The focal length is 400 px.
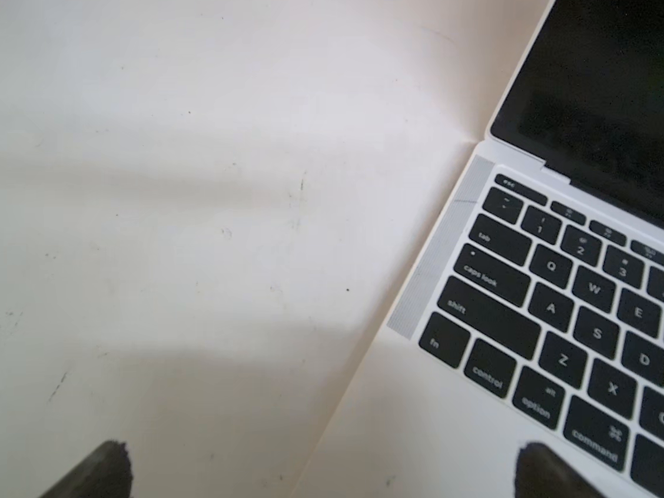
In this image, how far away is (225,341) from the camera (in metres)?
0.159

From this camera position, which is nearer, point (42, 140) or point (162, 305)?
point (162, 305)

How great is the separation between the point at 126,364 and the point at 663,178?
9.60 inches

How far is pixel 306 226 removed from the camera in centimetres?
18.8

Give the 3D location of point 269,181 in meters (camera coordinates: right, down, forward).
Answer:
(-0.032, -0.033, 0.201)

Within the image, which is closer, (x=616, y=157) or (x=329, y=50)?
(x=616, y=157)

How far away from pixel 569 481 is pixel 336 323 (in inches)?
3.82

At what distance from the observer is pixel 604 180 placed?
19.6 cm

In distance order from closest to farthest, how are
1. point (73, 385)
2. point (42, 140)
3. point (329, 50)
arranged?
point (73, 385), point (42, 140), point (329, 50)

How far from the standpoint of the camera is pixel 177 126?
0.714 ft

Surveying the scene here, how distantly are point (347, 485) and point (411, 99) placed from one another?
19.3 centimetres

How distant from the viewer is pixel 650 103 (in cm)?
16.8

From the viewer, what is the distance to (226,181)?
0.200 metres

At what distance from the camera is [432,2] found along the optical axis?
294 millimetres

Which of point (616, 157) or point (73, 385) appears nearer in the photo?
point (73, 385)

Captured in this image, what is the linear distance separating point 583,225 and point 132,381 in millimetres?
207

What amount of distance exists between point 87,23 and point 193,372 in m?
0.253

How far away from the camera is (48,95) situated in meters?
0.228

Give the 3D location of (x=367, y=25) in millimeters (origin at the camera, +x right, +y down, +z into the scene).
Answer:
(25, -148, 276)

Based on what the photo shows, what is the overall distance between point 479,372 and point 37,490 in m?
0.159

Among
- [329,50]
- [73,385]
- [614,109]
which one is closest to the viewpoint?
[73,385]

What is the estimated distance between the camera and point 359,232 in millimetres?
187

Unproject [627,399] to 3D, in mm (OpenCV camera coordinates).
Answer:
(110, 52, 150)
